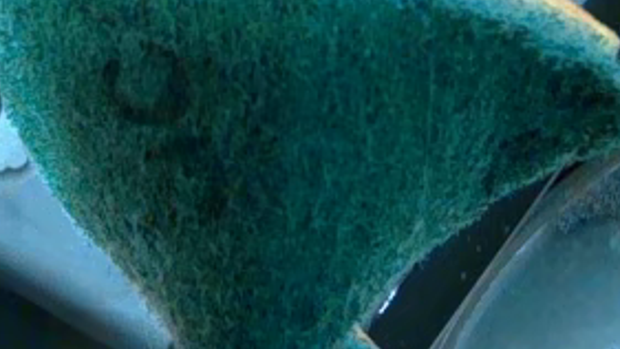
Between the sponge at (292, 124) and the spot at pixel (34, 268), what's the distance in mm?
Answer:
Around 258 mm.
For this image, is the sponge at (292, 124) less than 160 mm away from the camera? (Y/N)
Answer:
Y
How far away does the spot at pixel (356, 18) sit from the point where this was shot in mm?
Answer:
Estimated at 62 mm.
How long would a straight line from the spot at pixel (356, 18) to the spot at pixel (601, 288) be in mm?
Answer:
Around 244 mm, point to point.
